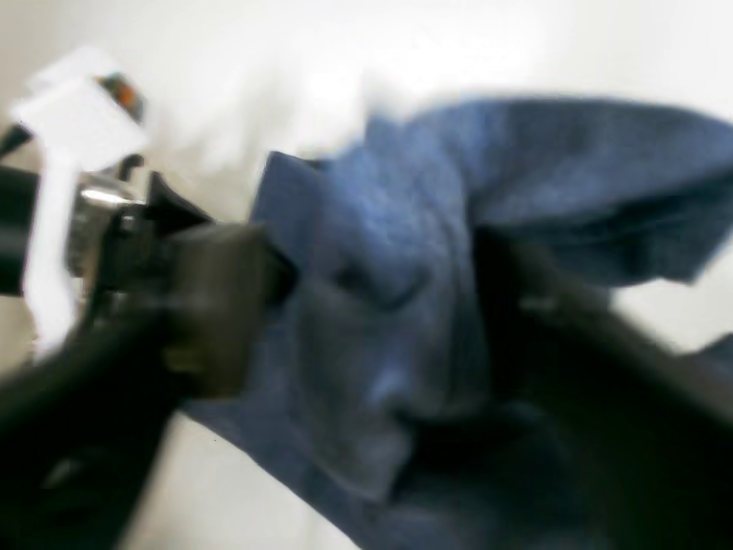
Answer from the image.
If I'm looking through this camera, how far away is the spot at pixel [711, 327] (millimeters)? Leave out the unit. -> 212
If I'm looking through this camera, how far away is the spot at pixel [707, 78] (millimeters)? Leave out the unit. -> 235
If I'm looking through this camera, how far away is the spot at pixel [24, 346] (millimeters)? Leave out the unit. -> 284
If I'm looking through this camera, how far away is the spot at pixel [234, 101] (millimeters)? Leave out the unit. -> 287
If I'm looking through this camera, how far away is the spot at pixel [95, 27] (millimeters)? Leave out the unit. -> 335
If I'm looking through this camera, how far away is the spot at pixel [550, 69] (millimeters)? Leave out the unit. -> 253
